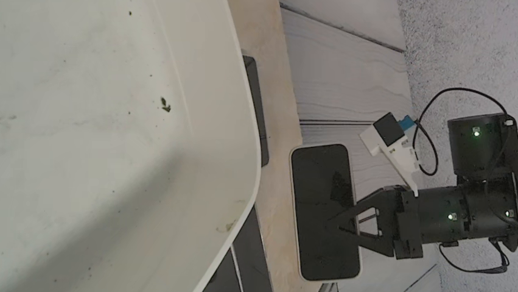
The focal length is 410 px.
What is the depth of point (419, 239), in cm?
40.9
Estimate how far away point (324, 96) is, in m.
0.80
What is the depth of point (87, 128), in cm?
30.5
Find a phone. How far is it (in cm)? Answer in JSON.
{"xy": [321, 261], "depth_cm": 46.5}
